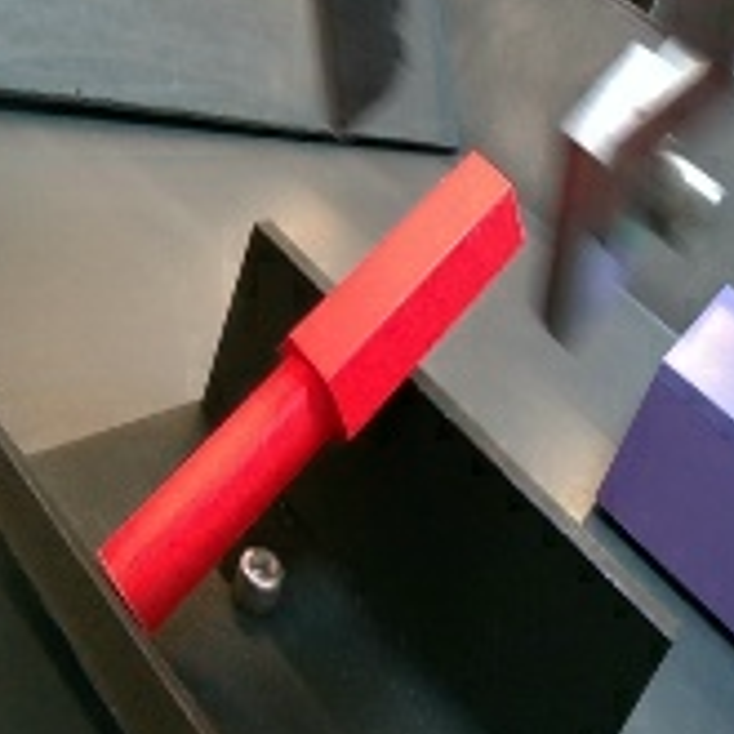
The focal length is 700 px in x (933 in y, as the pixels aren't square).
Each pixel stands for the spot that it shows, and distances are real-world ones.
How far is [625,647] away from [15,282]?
6.98 inches

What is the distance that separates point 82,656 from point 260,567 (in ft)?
0.20

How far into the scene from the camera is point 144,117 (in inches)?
13.14

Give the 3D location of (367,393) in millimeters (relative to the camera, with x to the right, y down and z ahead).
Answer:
(0, 4, 140)

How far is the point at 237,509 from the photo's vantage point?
5.10 inches

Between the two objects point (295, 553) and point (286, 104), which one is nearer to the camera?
point (295, 553)

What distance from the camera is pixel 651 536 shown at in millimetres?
251

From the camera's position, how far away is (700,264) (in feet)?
1.67

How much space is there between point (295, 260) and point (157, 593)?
0.07 metres

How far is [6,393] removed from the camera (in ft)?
0.57

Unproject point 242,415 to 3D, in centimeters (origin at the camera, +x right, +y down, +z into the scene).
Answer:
(-2.3, 0.7, 13.1)

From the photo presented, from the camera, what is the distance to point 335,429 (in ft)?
0.46

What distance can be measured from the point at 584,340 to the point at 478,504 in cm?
28.0

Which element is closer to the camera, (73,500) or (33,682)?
(33,682)

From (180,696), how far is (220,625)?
5.4 cm

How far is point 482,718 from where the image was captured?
154 millimetres

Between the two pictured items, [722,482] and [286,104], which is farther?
[286,104]

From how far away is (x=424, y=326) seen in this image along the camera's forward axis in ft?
0.48

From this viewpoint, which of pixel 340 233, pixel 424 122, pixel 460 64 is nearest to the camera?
pixel 340 233

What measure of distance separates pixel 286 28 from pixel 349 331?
1.045 ft

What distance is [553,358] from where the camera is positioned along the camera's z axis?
363 millimetres

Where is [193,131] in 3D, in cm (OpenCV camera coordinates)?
(-8.6, -8.8, 35.0)

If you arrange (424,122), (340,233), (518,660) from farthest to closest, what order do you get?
(424,122), (340,233), (518,660)
